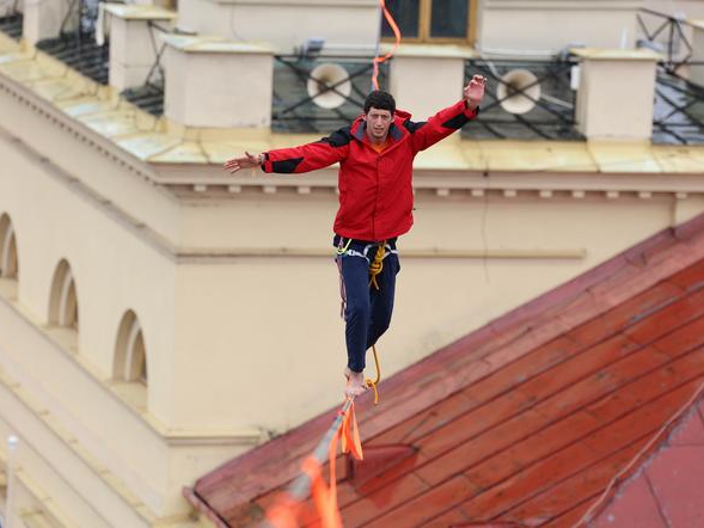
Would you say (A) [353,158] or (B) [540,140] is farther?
(B) [540,140]

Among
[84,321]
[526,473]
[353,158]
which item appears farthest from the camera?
[84,321]

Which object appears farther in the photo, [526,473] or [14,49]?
[14,49]

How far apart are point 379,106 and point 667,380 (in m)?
9.93

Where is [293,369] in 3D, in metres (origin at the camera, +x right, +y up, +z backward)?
(-0.67, -1.20, -36.50)

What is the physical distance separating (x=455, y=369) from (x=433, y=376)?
0.27 meters

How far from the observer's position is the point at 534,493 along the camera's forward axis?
3284 centimetres

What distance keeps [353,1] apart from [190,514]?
6.21 metres

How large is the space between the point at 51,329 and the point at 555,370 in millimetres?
8863

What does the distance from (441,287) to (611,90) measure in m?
2.99

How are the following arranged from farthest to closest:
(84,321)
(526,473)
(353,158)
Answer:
(84,321) > (526,473) > (353,158)

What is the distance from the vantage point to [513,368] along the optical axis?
119 feet

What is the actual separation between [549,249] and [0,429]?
1053 cm

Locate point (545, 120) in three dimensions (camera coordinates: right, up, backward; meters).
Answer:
(2.19, 1.63, -36.21)

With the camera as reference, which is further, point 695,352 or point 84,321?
point 84,321

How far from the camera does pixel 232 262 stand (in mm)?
35754

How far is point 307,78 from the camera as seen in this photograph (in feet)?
117

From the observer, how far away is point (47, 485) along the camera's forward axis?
41667 mm

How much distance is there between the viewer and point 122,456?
38.6m

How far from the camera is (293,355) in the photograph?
120ft

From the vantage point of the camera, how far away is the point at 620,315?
119 feet

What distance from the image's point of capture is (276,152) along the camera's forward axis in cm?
2497

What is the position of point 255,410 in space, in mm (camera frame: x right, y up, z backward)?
(-1107, -1675, -36659)
